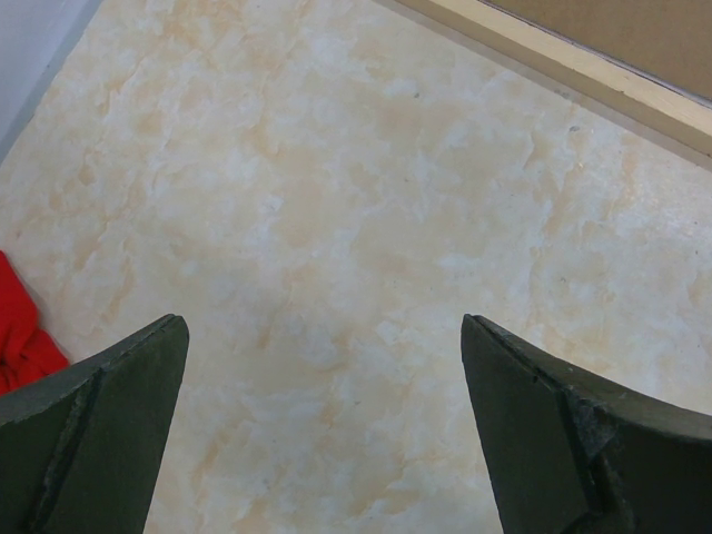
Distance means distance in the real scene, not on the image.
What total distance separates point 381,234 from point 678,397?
20.8 cm

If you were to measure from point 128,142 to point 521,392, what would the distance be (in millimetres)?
395

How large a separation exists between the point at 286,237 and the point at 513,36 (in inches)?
8.39

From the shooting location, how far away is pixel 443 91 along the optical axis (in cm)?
35.1

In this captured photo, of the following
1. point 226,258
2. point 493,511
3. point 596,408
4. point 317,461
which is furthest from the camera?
point 226,258

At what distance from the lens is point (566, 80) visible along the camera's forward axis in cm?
33.6

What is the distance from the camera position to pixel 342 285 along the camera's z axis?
34.7 cm

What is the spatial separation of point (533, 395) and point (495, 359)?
2.2 centimetres

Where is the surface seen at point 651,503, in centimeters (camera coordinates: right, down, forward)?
(3.9, 3.1, 6.5)

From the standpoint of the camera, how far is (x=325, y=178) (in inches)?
14.16

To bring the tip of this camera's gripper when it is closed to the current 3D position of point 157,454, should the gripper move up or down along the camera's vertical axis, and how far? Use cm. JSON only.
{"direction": "down", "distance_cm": 2.9}

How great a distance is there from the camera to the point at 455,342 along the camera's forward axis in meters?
0.33

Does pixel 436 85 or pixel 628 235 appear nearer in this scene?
pixel 628 235

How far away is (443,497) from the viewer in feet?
1.04

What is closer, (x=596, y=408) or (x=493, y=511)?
(x=596, y=408)

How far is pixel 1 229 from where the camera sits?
41.5 cm

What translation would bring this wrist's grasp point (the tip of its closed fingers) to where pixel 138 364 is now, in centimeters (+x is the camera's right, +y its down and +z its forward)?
(-4.0, 0.3, -4.1)

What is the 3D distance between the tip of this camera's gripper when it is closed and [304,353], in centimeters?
20.5

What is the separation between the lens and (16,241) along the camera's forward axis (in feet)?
1.34

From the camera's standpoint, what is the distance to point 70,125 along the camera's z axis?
413mm

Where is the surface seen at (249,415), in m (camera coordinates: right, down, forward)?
(-0.079, 0.109, 0.349)

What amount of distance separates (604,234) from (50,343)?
1.389 feet

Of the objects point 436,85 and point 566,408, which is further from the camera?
point 436,85

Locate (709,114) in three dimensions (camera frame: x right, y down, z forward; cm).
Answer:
(22.2, -9.6, 31.6)

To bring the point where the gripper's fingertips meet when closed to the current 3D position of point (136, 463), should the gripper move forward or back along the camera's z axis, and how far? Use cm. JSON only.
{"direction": "back", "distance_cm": 4.2}

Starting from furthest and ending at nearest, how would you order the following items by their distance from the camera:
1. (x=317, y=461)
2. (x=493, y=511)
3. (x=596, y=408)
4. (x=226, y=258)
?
(x=226, y=258), (x=317, y=461), (x=493, y=511), (x=596, y=408)

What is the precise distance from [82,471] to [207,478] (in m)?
0.30
